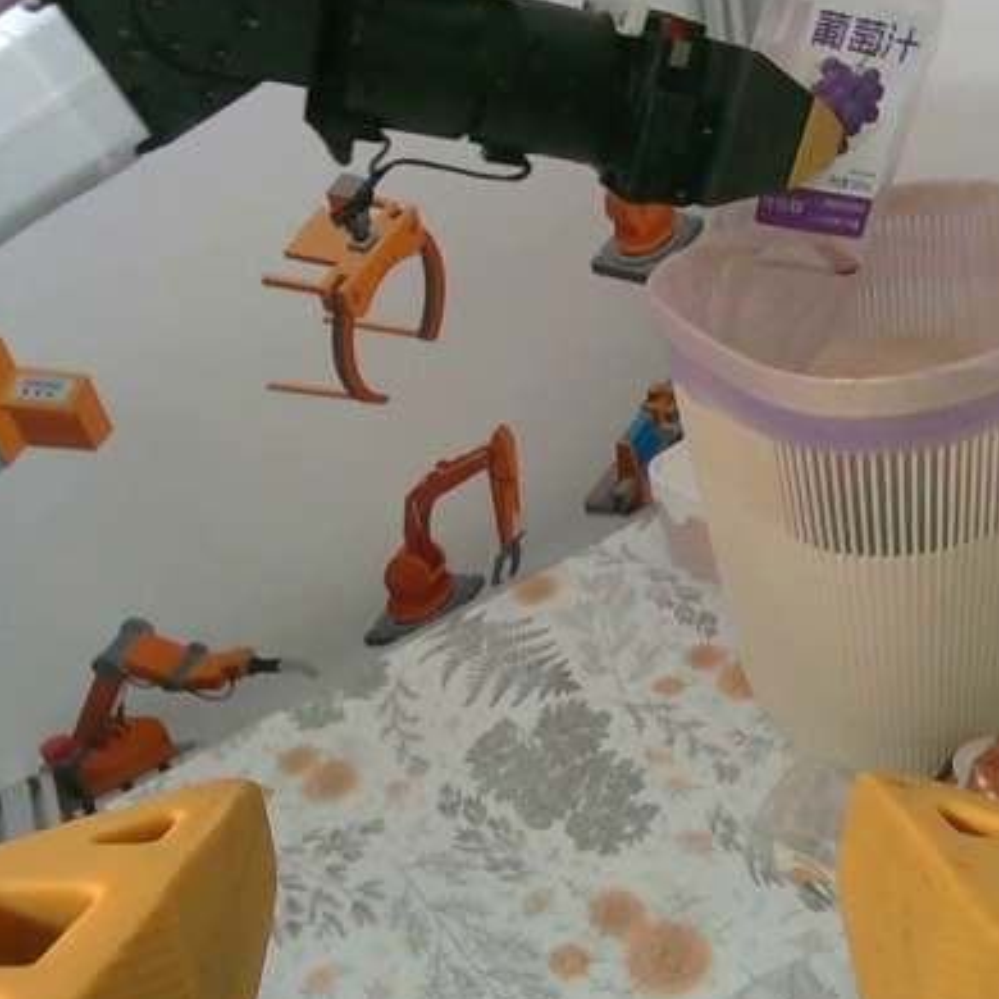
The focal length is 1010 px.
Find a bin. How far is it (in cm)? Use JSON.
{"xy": [933, 485], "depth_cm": 47.0}
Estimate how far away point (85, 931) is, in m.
0.07
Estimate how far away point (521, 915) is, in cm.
59.3
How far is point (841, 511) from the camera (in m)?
0.49
